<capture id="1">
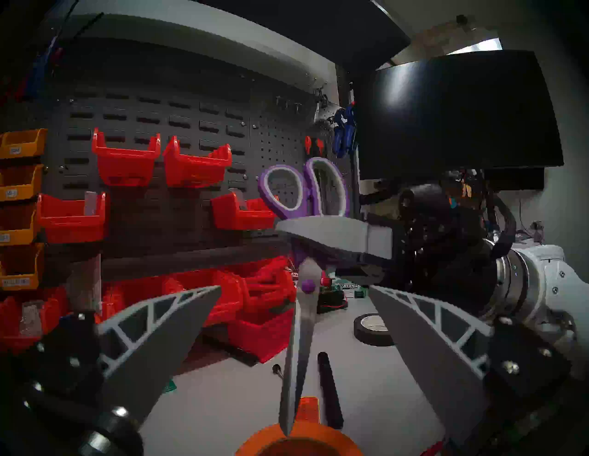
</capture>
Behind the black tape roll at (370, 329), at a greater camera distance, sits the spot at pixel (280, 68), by 37.8 centimetres.
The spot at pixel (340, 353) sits 41.0 centimetres from the camera.
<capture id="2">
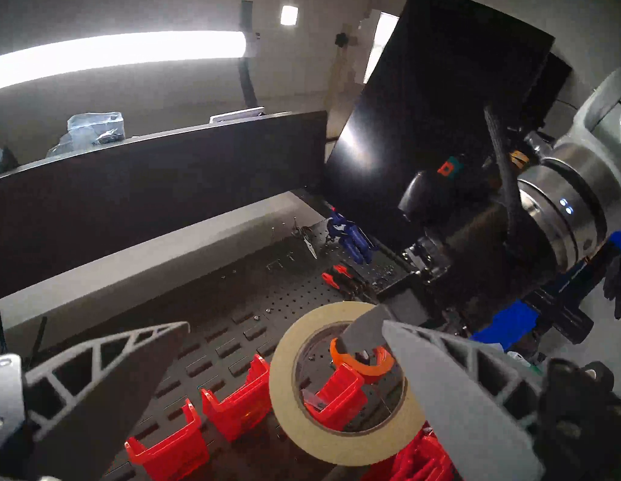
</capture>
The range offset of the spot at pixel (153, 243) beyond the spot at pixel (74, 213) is 36.2 centimetres.
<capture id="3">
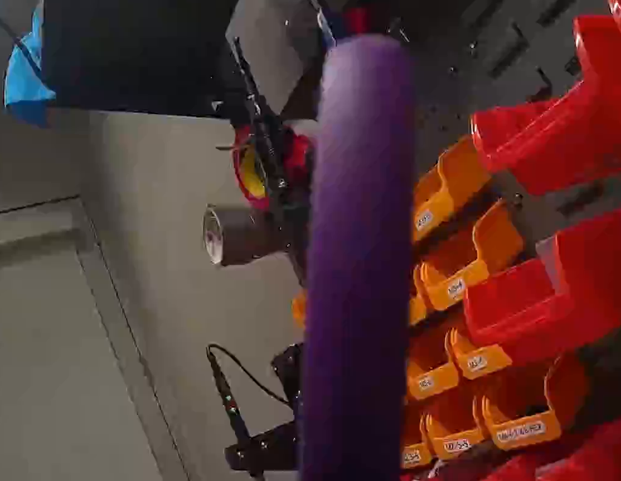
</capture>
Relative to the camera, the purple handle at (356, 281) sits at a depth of 7.3 centimetres.
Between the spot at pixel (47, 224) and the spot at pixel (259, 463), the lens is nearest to the spot at pixel (259, 463).
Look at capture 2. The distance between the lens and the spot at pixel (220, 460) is 45.5 centimetres.
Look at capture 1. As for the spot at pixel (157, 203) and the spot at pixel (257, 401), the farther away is the spot at pixel (157, 203).
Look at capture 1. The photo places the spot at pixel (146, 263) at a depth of 46.0 centimetres.
